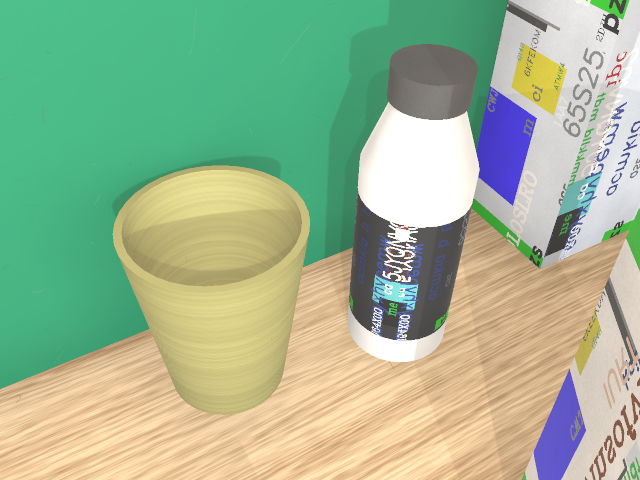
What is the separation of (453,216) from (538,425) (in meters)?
0.100

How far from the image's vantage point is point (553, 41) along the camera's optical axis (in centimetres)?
29.7

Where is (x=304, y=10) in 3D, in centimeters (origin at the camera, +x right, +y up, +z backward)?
(-0.6, 8.7, -25.9)

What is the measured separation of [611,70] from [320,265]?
6.37 inches

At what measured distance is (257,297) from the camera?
0.230 meters

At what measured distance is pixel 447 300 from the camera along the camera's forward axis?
0.959 feet

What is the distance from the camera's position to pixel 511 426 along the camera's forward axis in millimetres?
283

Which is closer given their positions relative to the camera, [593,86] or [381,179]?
[381,179]

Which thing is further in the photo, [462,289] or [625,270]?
[462,289]

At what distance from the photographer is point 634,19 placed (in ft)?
0.874

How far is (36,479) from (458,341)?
18.6cm

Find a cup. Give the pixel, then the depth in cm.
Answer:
(215, 247), 29.0 cm

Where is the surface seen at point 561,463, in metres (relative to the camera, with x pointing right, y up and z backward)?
(0.073, -0.068, -0.208)

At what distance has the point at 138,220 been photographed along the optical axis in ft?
0.844

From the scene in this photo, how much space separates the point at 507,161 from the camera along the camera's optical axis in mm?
348

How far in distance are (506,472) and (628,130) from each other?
0.164 metres

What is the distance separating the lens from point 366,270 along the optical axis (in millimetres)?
280
